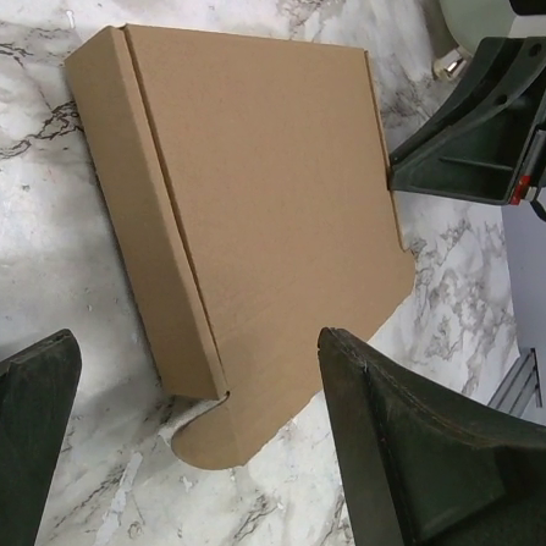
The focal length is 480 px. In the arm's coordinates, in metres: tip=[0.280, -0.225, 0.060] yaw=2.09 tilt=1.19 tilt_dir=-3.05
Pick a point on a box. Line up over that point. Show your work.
Box: pixel (237, 150)
Spot straight below the gripper: (108, 340)
Gap right in the picture ≈ 0.032 m
Gap up in the picture ≈ 0.075 m
Picture right, in the arm's axes = (cos(yaw), sin(yaw)) = (cos(2.09), sin(2.09)) = (-0.496, 0.868)
Picture up, in the arm's axes = (-sin(yaw), cos(yaw)) = (-0.868, -0.496)
Move = gap right × picture right + gap up × picture up = 0.032 × (-0.496, 0.868) + 0.075 × (-0.868, -0.496) = (-0.081, -0.009) m
New position = tip + move = (0.280, -0.225) + (-0.081, -0.009) = (0.199, -0.234) m
Distance to move = √((-0.081)² + (-0.009)²) = 0.081 m
Already lined up (within 0.02 m)? 0.081 ≥ 0.02, so no
